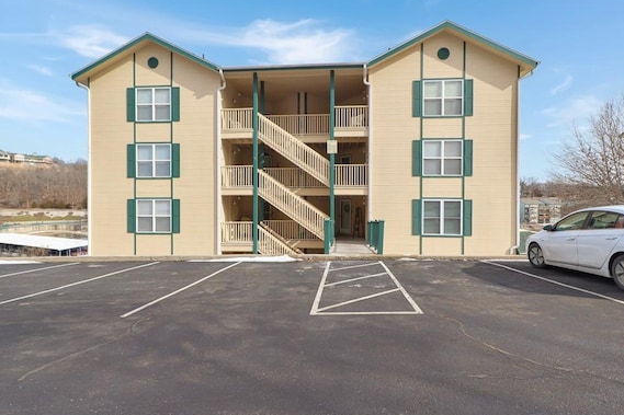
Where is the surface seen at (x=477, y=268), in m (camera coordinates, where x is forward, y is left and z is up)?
(8.38, -4.31, -1.60)

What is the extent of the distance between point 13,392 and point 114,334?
1.36m

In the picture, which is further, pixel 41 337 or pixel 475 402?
pixel 41 337

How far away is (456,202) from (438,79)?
5685 mm

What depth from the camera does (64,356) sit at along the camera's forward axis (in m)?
3.89

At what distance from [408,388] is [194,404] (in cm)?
192

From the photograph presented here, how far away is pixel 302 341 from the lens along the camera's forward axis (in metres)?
4.12

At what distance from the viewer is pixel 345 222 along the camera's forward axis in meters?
19.9

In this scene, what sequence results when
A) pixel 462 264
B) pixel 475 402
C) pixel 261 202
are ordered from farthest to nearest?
pixel 261 202 > pixel 462 264 > pixel 475 402

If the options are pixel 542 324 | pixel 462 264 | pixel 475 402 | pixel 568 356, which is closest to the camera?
pixel 475 402

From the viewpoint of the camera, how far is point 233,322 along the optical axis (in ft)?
16.0

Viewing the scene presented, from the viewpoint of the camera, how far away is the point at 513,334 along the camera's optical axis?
417 cm

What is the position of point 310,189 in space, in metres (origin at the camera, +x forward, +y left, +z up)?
(15.59, 0.05, 0.84)

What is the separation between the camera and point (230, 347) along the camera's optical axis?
13.1 ft

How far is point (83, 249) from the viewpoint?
43824 millimetres

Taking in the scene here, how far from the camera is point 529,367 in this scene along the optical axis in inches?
130

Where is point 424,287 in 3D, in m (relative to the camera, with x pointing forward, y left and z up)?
(6.66, -2.33, -1.65)

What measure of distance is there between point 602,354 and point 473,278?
12.3 ft

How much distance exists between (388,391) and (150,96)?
1688 centimetres

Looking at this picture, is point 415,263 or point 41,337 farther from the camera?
point 415,263

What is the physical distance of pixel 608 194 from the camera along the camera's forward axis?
60.5 ft

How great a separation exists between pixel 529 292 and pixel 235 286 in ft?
19.3

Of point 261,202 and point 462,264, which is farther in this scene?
point 261,202
